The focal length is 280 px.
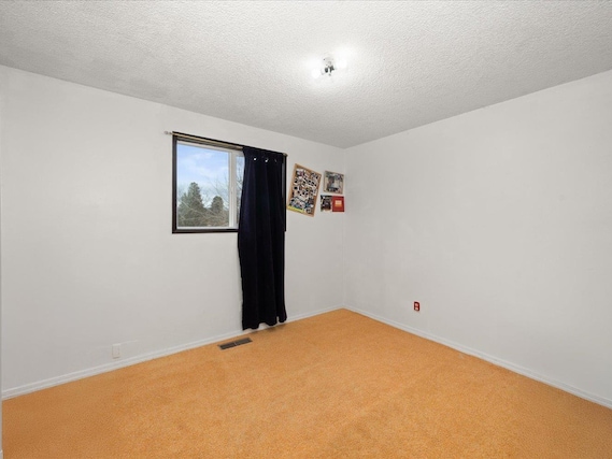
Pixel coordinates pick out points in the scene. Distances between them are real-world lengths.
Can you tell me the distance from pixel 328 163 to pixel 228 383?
113 inches

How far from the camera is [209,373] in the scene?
2.37 metres

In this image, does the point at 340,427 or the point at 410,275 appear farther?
the point at 410,275

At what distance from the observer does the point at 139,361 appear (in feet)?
8.34

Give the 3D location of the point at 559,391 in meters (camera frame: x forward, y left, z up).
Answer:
(2.02, -1.93, -1.23)

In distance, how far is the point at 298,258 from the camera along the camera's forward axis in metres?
3.59

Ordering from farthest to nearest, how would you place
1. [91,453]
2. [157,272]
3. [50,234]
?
[157,272] → [50,234] → [91,453]

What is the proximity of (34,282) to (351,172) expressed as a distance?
11.3 ft

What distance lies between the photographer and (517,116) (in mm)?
2289

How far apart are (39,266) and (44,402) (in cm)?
96

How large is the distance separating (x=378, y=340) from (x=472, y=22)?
9.06 feet

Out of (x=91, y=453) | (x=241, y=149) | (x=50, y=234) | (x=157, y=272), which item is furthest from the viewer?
(x=241, y=149)

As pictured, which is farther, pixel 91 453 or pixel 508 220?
pixel 508 220

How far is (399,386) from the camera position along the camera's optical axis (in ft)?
6.95

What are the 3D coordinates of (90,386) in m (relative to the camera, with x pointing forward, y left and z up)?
(2.19, 1.64, -1.20)

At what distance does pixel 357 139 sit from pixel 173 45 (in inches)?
93.6

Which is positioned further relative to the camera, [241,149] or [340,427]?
[241,149]

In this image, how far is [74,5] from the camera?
144cm

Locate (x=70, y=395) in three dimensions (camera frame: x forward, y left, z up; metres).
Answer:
(2.08, 1.71, -1.20)

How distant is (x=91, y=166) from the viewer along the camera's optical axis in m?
2.34

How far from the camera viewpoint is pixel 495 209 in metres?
2.45

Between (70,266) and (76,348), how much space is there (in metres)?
0.67

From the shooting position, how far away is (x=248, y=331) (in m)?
3.19
